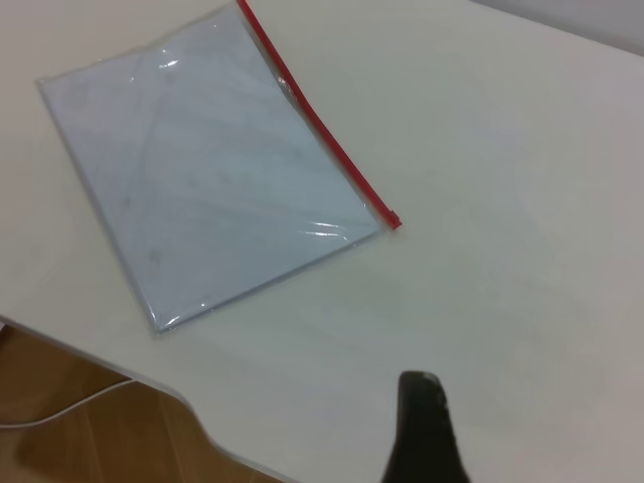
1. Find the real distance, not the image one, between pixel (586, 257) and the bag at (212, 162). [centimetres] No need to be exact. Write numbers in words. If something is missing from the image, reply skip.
thirty-five centimetres
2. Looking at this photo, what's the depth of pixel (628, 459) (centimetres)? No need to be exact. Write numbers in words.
forty-seven centimetres
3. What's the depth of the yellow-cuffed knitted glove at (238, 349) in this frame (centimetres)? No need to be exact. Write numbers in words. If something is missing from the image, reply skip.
skip
